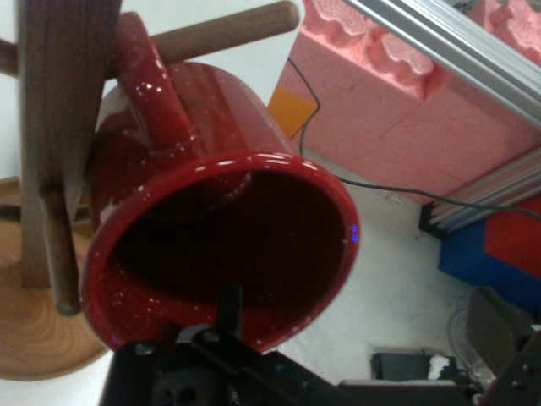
**Question:** How far are the wooden mug tree @ (53, 160) and the point at (75, 310) from each other? A rough figure will do. Don't use digits.
**Answer:** six centimetres

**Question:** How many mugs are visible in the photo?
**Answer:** One mug.

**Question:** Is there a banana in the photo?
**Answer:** No, there is not.

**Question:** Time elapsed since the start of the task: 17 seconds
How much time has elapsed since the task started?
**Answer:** 17 seconds.

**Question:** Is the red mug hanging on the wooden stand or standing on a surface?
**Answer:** The red mug is hanging on the wooden stand.

